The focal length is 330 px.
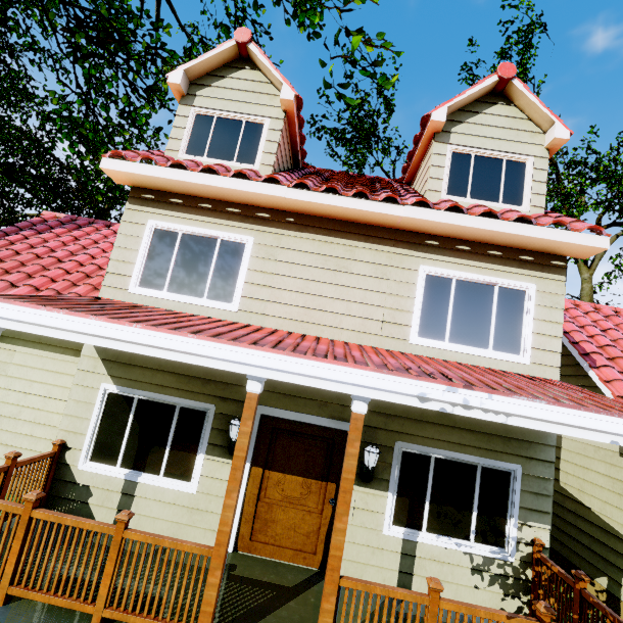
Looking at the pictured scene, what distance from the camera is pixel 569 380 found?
790cm

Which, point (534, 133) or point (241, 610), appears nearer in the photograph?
point (241, 610)

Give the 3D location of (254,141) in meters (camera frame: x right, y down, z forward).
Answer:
(-1.09, -3.28, 6.36)

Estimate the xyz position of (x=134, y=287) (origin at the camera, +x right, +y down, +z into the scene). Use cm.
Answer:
(-316, -42, 586)

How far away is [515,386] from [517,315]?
81.7 inches

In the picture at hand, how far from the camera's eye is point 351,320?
18.5ft

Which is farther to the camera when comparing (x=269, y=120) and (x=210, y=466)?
(x=269, y=120)

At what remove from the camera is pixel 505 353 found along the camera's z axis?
5456 mm

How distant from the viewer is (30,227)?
31.1 ft

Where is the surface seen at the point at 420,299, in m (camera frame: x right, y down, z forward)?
(1.89, -0.20, 5.65)

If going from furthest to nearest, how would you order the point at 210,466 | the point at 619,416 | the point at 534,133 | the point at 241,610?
the point at 534,133 > the point at 210,466 > the point at 241,610 > the point at 619,416

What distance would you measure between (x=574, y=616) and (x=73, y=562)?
6386 millimetres

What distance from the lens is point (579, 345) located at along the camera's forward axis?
7.51m

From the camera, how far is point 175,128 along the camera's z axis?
6417 millimetres

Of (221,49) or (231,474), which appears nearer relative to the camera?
(231,474)

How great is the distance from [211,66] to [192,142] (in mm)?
1604

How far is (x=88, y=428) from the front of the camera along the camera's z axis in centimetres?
544

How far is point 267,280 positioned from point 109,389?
3.24 metres

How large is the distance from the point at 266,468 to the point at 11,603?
3.10 meters

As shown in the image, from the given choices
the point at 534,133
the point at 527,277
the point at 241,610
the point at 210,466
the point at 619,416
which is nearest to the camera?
the point at 619,416

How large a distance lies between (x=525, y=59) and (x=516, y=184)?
2157cm

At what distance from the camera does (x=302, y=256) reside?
5.86 meters

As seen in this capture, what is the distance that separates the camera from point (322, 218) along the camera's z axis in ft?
19.6
